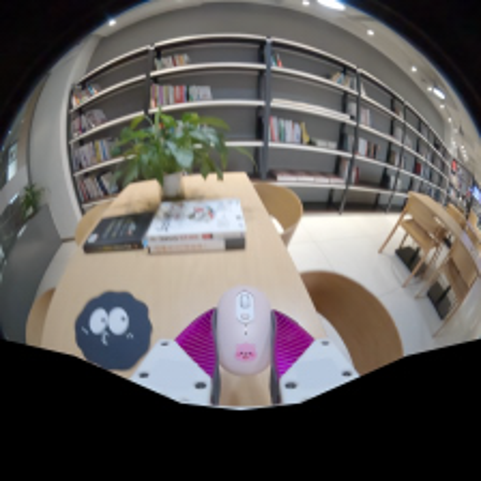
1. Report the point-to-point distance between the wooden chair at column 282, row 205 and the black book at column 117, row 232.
The 3D distance between the wooden chair at column 282, row 205 and the black book at column 117, row 232 comes to 73.4 cm.
